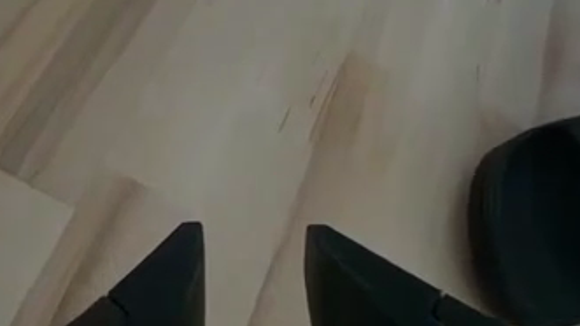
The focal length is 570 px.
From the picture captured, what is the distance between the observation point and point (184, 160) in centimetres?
27.7

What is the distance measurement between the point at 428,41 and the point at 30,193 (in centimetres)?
26.6

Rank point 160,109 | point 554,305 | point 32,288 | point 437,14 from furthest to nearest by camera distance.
point 437,14 → point 554,305 → point 160,109 → point 32,288

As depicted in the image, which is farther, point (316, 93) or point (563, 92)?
point (563, 92)

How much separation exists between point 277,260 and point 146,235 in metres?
0.066

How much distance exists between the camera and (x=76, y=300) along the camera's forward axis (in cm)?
23.2

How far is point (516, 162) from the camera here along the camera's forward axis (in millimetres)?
342

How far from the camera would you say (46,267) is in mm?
231

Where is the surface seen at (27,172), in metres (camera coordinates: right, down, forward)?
(-0.118, 0.004, 0.240)

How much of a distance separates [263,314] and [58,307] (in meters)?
0.094

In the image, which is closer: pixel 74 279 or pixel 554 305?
pixel 74 279

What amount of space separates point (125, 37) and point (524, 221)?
0.235 meters

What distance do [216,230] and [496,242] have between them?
0.148 metres

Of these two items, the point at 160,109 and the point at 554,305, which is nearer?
the point at 160,109

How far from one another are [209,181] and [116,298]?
20.9cm

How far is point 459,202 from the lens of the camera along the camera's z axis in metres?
0.346

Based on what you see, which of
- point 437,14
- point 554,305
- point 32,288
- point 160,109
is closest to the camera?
point 32,288

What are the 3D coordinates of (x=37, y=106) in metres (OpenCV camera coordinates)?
(-0.119, -0.027, 0.253)

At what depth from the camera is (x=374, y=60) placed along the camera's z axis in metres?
0.357

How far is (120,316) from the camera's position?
66 millimetres

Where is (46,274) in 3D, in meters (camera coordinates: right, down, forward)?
(-0.104, 0.048, 0.230)

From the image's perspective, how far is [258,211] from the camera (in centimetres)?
28.6

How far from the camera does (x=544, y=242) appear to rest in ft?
1.070
